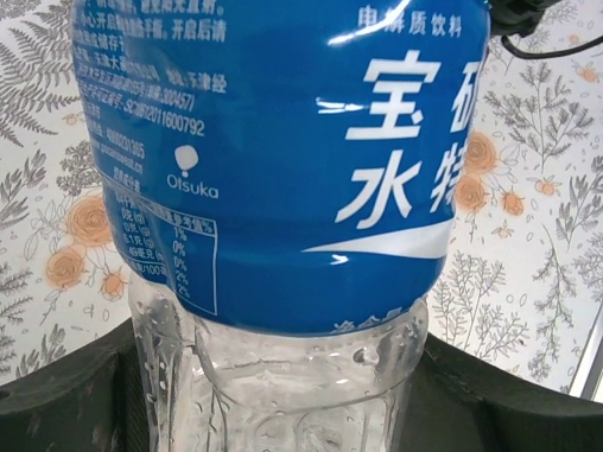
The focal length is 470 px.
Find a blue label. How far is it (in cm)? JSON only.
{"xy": [279, 114], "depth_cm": 5.4}
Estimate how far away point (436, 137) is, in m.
0.064
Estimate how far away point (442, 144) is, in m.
0.065
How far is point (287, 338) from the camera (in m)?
0.071
